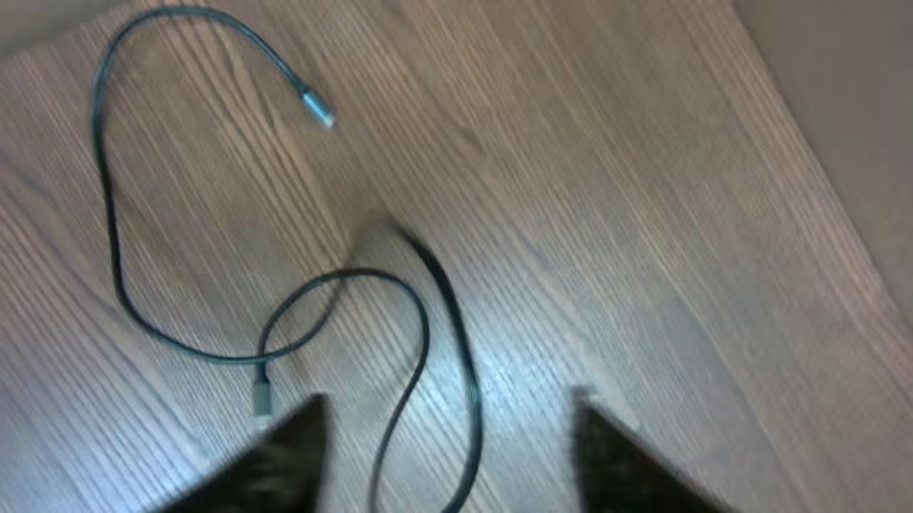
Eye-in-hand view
Sighting down the gripper, is the silver-tipped plug at column 318, row 107 within 50 millimetres of that line? Return a boolean.
False
In gripper-forward terms, how far away is the silver-tipped plug at column 318, row 107 from the tips? A rough figure will do.
282 millimetres.
